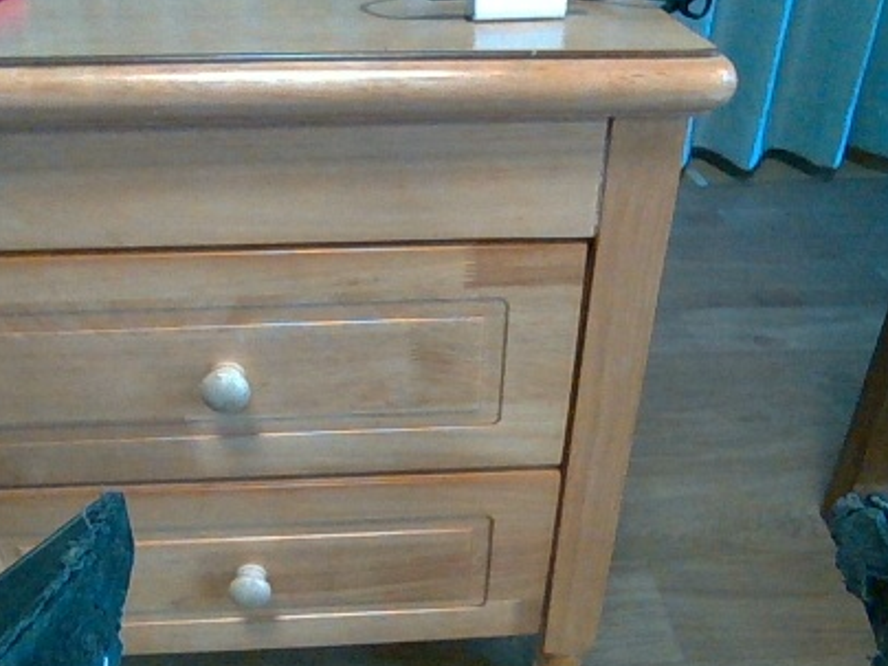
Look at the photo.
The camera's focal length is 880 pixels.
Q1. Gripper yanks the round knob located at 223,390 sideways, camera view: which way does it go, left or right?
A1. right

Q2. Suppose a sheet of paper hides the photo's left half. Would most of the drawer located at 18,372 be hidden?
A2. yes

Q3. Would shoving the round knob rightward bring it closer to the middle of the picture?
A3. yes

